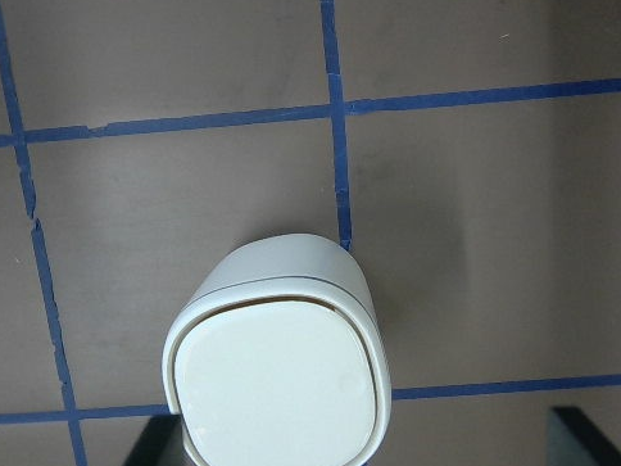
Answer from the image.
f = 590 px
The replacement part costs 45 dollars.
[request] Depth reading at the spot at pixel (x=553, y=143)? Roughly is fine. Say it as you would aloud.
[reply] forty-three centimetres
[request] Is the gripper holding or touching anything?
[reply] No, the gripper doesn't appear to be holding or touching anything.
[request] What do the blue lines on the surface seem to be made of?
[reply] Blue adhesive tape.
[request] Tell me the distance from the viewpoint to the spot at pixel (x=272, y=91). Roughly is fine. Say it as you would aloud.
[reply] forty-three centimetres
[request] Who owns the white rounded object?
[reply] Can't tell from the photo.
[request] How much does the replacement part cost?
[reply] 45 dollars.
[request] Of the spot at pixel (x=488, y=117) and the can at (x=277, y=381), which has the smaller depth?
[reply] the can at (x=277, y=381)
[request] What distance is there between the spot at pixel (x=488, y=117) and the can at (x=277, y=381)? Roughly is fine. Say it as you would aloud.
[reply] twenty-four centimetres
